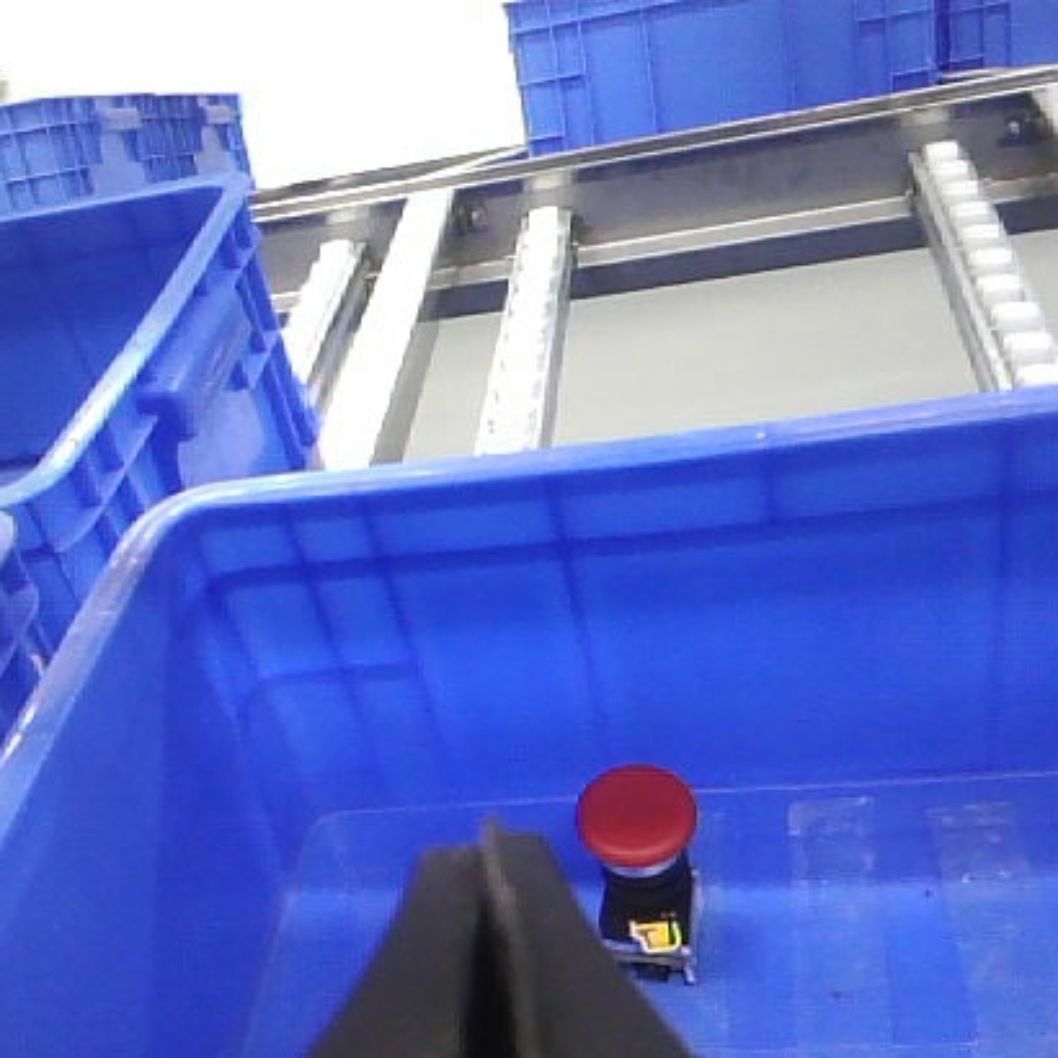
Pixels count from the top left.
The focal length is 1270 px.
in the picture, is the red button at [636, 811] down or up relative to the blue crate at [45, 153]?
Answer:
Down.
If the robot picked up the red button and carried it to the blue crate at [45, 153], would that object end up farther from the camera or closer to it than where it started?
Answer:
Farther.
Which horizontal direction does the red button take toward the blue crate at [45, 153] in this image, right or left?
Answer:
Left.
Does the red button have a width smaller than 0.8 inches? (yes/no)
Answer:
No.
